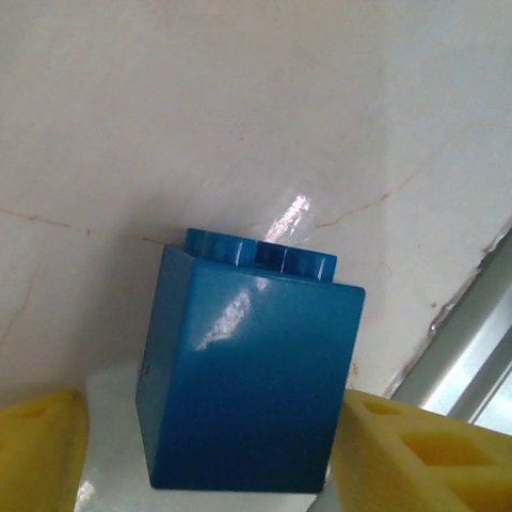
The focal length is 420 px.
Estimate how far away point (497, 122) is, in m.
0.113
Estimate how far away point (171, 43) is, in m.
0.091
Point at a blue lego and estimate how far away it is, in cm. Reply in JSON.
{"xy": [253, 331], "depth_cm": 6.9}
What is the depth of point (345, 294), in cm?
7.2
